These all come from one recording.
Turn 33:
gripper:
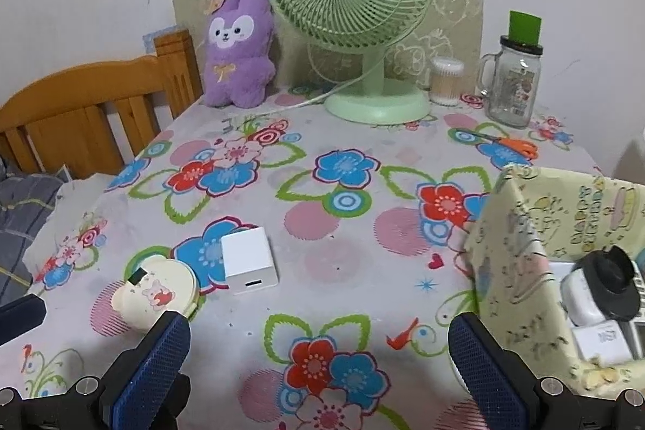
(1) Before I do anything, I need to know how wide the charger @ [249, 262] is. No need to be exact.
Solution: Around 4 cm.
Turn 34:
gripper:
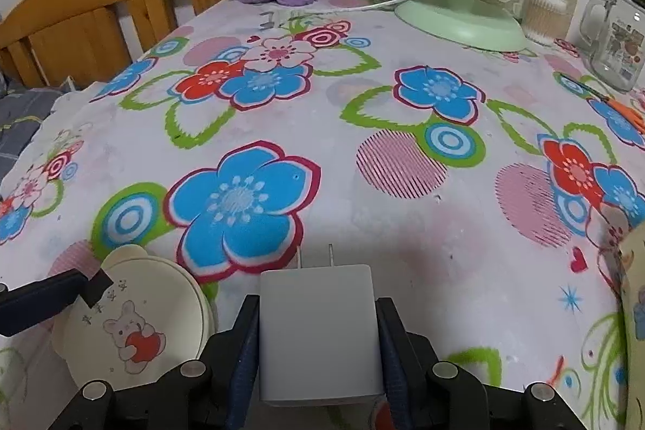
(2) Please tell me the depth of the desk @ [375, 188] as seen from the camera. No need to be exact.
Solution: Around 18 cm.
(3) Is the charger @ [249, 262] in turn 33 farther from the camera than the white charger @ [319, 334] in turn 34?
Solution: Yes.
